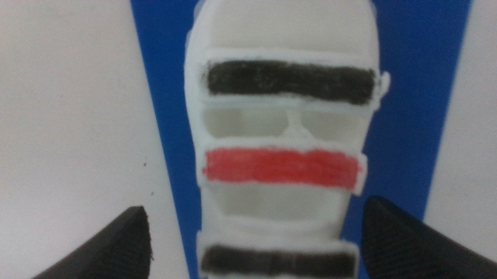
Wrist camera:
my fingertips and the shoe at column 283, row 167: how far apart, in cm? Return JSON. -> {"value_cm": 4.1}
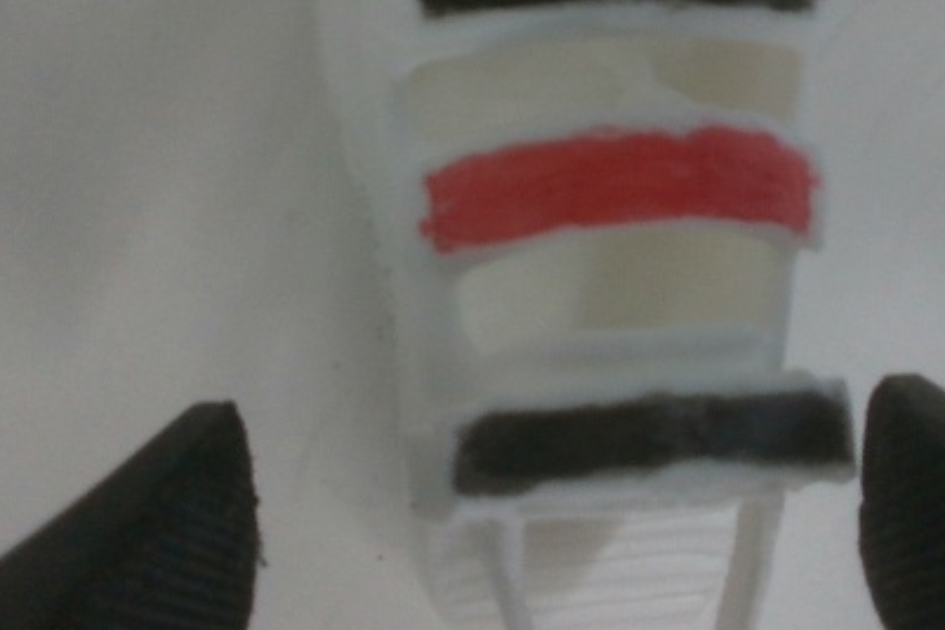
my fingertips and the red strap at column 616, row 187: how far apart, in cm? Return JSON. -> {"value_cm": 3.4}
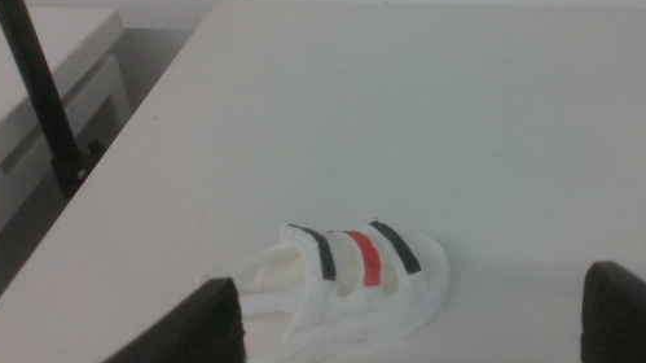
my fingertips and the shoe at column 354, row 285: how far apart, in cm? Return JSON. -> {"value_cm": 14.5}
